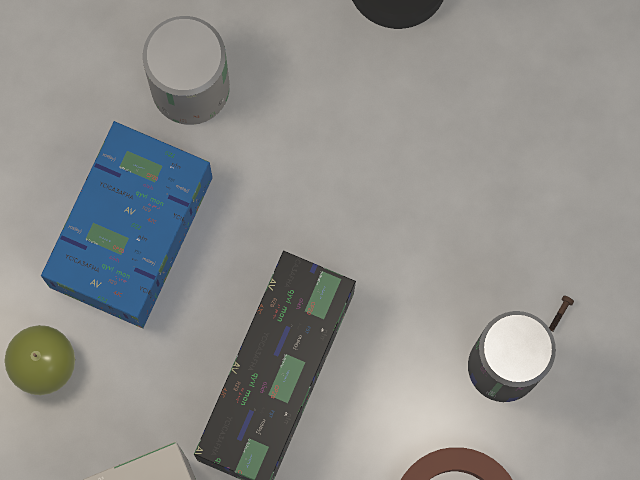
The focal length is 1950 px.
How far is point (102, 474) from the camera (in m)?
1.58
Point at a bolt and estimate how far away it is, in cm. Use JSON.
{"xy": [561, 311], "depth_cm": 179.0}
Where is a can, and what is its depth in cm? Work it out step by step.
Position in the image: (511, 356)
Edges: (484, 330), (537, 383)
Span in pixels = sqrt((537 - 484)^2 + (383 - 330)^2) = 75 px
Physical span: about 6.4 cm
Distance = focal length * physical span / span in pixels = 1950 * 6.4 / 75 = 166.4 cm
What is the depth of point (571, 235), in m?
1.81
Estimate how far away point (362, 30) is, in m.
1.85
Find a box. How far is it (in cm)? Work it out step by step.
Position in the image: (128, 224)
Edges: (90, 305), (164, 143)
Span in pixels = sqrt((164 - 90)^2 + (305 - 143)^2) = 178 px
Physical span: about 16.0 cm
Distance = focal length * physical span / span in pixels = 1950 * 16.0 / 178 = 175.3 cm
